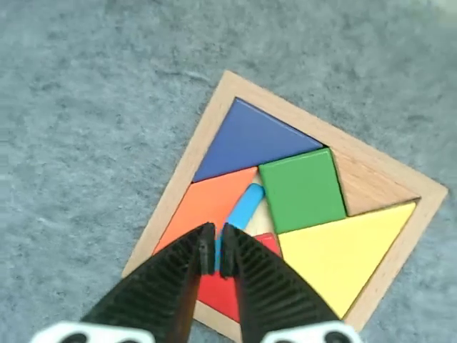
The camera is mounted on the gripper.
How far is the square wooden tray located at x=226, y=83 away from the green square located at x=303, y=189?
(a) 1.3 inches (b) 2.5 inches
b
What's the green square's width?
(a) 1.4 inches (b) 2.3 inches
a
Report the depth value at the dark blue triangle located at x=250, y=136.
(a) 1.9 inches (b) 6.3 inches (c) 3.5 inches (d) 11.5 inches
b
